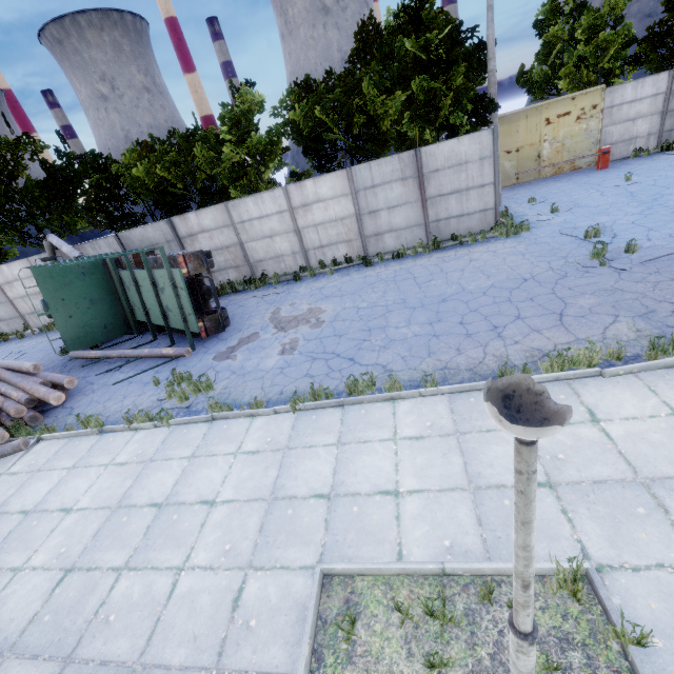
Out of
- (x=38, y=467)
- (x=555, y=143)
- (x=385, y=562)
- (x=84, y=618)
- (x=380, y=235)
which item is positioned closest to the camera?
(x=385, y=562)

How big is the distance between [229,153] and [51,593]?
53.5ft

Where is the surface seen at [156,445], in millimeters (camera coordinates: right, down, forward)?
(-3863, 2331, 7207)

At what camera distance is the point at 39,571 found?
522 centimetres

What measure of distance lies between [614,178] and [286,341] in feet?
58.7

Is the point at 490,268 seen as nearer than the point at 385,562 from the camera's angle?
No

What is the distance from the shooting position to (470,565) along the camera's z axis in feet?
12.2

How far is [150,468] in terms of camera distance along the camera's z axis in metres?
6.64

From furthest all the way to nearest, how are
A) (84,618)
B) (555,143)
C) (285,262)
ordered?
(555,143), (285,262), (84,618)

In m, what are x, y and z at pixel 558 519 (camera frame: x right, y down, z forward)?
(2.64, 2.17, 4.01)

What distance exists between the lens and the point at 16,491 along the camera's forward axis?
7.08m

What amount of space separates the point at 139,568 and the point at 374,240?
43.7 feet

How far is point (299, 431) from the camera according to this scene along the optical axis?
647cm

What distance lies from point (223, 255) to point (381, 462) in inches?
534

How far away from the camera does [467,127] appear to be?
549 inches

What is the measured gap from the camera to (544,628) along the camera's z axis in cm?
323

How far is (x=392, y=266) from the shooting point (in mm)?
13305

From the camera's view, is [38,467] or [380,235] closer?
[38,467]

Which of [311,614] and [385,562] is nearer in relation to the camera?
[311,614]

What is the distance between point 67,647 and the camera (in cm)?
416

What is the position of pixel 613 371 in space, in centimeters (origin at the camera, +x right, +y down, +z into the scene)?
(461, 57, 562)

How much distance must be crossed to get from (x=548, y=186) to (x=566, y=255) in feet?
34.9

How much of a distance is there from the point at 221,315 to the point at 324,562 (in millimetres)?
8727
